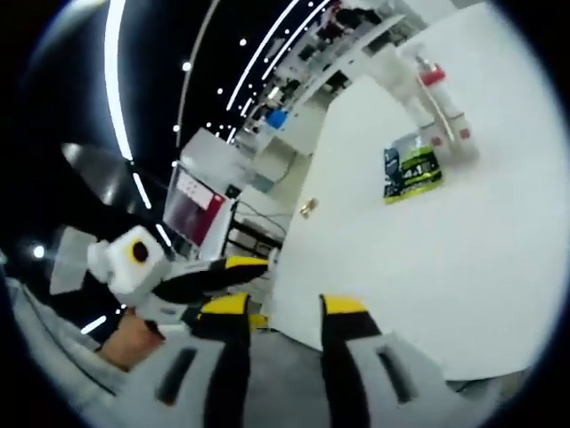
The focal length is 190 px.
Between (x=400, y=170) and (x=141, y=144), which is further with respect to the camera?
(x=141, y=144)

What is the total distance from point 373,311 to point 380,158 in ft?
1.00

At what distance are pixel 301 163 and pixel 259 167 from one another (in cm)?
91.4

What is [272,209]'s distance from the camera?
214.0 centimetres

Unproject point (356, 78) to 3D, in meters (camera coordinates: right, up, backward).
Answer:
(0.838, 1.580, -1.657)

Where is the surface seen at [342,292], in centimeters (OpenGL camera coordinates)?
(9.3, -13.1, -27.3)

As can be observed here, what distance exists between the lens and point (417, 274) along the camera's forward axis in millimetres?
180

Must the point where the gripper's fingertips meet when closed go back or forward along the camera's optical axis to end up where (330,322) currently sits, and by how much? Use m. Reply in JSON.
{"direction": "back", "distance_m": 0.051}

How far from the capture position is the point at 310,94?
2304 millimetres

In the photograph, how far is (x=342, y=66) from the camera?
1.64m

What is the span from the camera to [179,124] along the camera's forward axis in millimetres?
3218

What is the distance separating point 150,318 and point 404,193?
1.199ft

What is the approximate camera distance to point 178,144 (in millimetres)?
3915

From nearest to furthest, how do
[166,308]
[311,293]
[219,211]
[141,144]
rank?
[166,308] < [311,293] < [219,211] < [141,144]

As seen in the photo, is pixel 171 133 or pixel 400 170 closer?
pixel 400 170

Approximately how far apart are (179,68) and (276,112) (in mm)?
1973

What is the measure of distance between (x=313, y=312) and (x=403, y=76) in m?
0.39

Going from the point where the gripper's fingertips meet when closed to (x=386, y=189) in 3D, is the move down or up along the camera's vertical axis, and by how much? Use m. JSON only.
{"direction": "up", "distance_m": 0.096}

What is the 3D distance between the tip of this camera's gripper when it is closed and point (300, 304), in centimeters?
25.3

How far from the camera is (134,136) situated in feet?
7.23

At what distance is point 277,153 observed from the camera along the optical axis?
3713 mm

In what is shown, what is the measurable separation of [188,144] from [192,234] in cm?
427.8

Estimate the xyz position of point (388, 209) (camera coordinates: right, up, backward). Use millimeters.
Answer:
(172, 5, -277)

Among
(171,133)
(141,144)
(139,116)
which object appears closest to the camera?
(139,116)

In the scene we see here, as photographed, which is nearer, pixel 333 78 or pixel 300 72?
pixel 333 78

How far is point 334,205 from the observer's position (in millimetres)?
427

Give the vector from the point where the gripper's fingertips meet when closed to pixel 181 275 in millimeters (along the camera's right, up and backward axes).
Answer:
(-125, -13, -45)
